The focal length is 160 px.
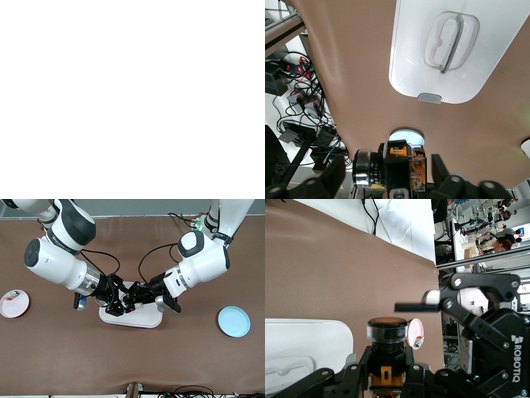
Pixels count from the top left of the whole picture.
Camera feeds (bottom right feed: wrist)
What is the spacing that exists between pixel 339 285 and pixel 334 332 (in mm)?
238

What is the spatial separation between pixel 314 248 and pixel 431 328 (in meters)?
0.90

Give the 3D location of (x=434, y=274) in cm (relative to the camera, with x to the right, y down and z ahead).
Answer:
(28.5, -20.4, 128.1)

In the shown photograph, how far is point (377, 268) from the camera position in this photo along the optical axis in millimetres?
742

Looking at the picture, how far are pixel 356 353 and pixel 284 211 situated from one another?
50.9cm

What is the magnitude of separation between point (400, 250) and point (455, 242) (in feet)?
4.32

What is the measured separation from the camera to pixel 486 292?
0.15m

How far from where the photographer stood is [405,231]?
38.67 inches

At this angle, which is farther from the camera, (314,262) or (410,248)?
(410,248)

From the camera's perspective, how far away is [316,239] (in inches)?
20.32

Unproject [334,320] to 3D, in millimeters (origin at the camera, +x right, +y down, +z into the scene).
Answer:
(-222, 67, 547)

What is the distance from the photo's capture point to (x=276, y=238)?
0.43 m

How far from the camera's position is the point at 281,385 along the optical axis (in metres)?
0.29

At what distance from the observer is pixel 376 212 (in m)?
0.78

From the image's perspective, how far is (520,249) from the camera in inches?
37.46

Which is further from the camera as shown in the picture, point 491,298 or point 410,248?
point 410,248

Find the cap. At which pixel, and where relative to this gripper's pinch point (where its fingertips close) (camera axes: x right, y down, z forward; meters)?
(386,321), offset (0.000, -0.044, -0.029)
